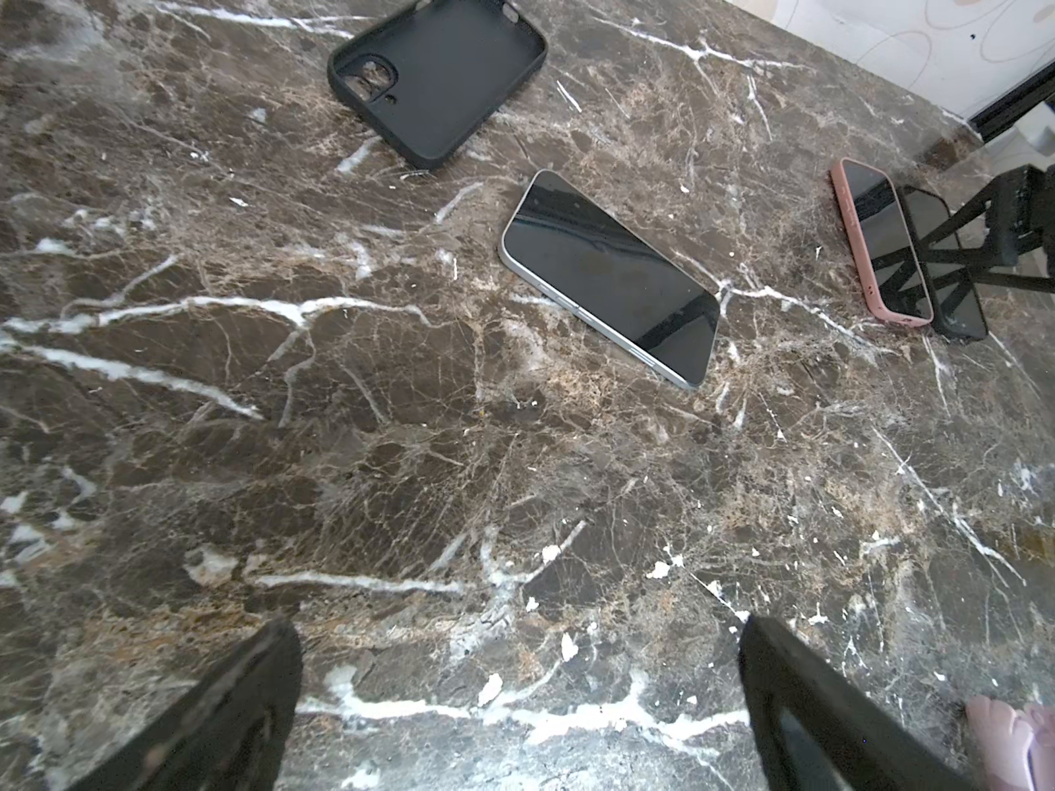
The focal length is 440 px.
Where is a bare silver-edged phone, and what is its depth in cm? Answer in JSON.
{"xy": [608, 278], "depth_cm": 26.6}
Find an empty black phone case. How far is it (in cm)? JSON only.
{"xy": [442, 75], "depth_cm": 27.1}
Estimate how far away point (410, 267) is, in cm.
22.9
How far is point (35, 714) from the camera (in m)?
0.14
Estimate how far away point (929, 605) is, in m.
0.30
